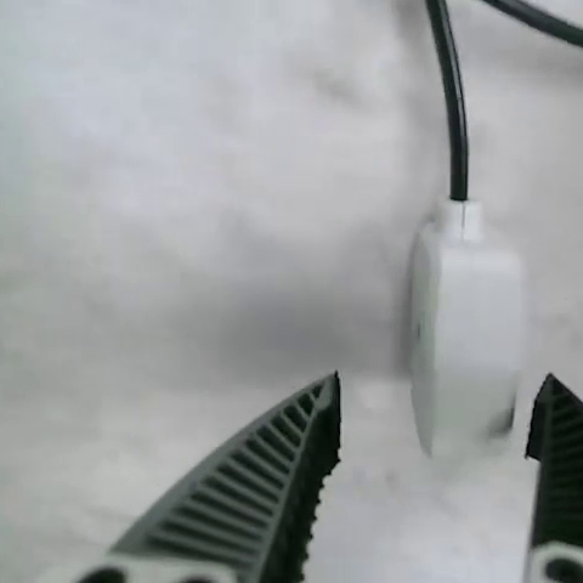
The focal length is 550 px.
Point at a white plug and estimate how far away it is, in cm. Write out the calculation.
Position in the image: (468, 321)
Edge pixels: (468, 202), (468, 450)
Apparent size = 450 - 202 = 248 px
Physical size ≈ 5.5 cm
Depth = focal length · physical size / apparent size = 550 · 5.5 / 248 = 12.2 cm
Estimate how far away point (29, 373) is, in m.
0.15
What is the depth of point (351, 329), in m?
0.14
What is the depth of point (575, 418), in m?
0.11
